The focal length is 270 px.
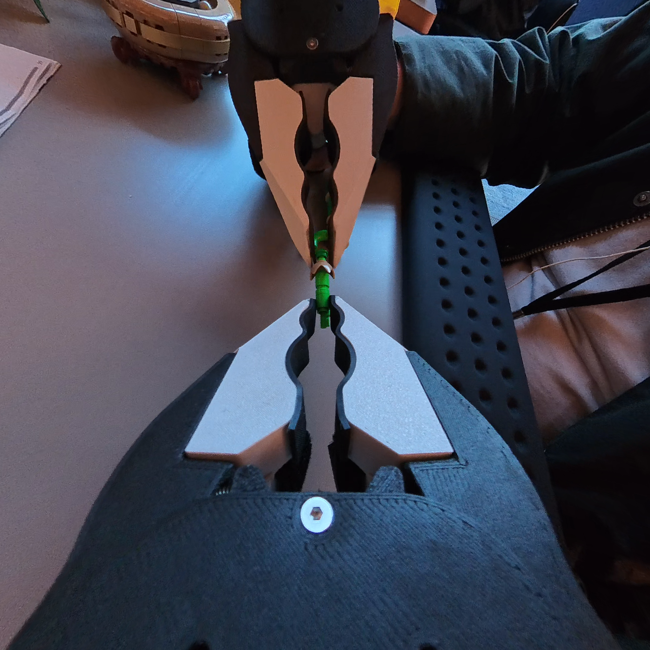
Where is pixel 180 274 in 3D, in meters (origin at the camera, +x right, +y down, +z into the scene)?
(-0.090, -0.032, 0.169)

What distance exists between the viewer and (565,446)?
0.219 m

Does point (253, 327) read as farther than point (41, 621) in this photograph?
Yes

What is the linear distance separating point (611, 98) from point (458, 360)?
30.9 cm

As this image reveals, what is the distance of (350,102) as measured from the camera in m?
0.149

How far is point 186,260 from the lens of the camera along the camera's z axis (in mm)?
175

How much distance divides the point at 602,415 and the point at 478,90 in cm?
30.5

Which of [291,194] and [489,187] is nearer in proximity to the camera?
[291,194]

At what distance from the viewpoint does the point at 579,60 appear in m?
0.266

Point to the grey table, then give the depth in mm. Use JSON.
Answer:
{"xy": [123, 246], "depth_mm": 165}

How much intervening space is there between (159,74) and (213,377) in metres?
0.305

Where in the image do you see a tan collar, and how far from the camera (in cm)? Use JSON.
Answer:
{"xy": [316, 268], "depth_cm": 15.4}

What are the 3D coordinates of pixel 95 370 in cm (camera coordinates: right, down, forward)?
(-11.2, 2.2, 13.4)

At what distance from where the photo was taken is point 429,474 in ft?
0.198

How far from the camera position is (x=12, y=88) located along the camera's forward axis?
0.604 ft

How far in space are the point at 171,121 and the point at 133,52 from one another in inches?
2.70

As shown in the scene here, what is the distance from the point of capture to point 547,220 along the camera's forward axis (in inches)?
11.81

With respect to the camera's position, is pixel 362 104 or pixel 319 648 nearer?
pixel 319 648

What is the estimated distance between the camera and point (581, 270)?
10.48 inches
